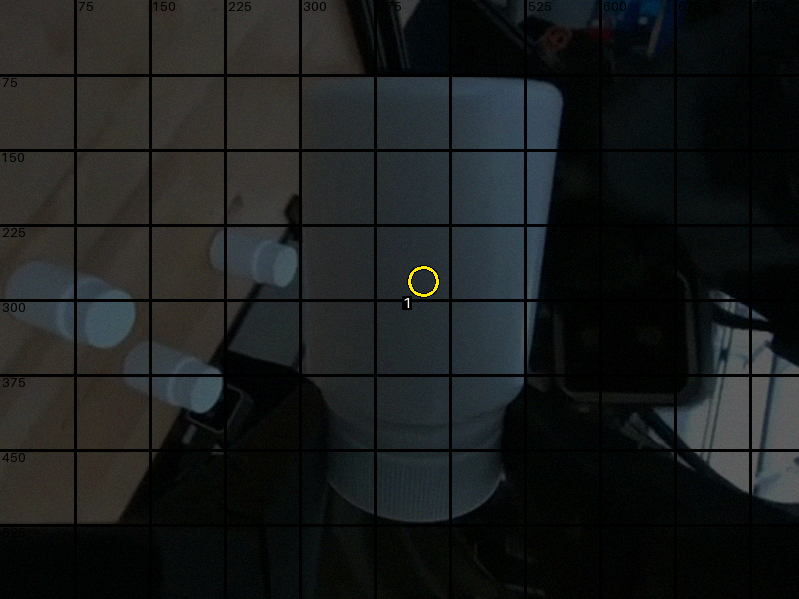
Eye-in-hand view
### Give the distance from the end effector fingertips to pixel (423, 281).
3.7 cm

